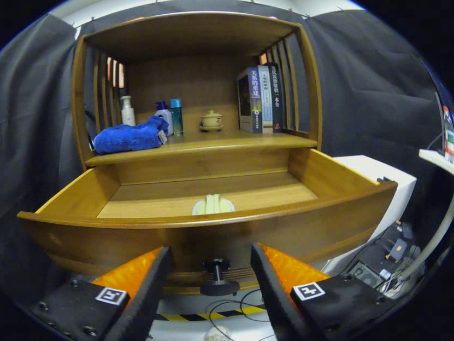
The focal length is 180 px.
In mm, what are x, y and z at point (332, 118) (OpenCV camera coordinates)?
(820, -462, 1153)

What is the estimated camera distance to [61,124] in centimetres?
67.7

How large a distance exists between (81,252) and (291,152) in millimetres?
531

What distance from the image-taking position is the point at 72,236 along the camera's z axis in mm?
118

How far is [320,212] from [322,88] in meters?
1.36

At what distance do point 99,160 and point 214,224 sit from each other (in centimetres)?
34.6

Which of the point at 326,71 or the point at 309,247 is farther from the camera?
the point at 326,71

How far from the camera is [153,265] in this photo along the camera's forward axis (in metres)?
0.10

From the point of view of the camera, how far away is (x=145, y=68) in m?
0.56

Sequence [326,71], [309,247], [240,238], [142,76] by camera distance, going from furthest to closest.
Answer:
[326,71] > [142,76] > [309,247] > [240,238]

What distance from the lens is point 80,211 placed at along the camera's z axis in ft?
0.82

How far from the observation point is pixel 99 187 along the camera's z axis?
0.34 m

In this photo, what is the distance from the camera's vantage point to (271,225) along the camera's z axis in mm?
140

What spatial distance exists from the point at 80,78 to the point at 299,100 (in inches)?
48.33

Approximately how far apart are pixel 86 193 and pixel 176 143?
0.25m

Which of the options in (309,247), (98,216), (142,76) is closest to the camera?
(309,247)

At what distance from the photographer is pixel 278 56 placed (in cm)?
46.4

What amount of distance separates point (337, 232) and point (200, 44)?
704 millimetres

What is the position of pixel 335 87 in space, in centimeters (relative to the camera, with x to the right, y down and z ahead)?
(84.0, -72.8, 103.2)

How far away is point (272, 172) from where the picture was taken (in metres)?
0.53

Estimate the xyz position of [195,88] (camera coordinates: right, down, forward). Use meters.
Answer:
(-0.119, -0.379, 0.640)

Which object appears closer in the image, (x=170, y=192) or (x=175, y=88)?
(x=170, y=192)

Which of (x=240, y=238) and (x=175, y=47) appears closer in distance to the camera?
(x=240, y=238)
